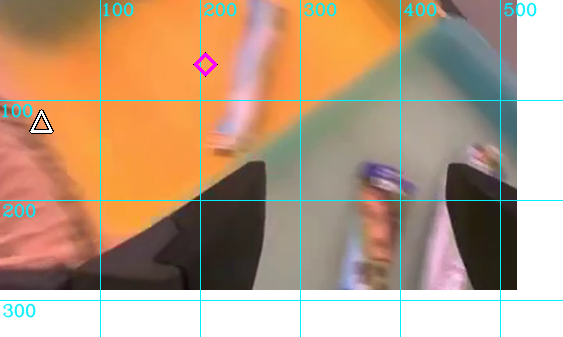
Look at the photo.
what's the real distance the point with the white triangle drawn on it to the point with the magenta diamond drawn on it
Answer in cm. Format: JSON {"result_cm": 12.9}
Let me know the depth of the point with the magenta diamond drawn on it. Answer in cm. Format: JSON {"result_cm": 33.9}
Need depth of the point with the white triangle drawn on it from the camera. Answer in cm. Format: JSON {"result_cm": 34.3}
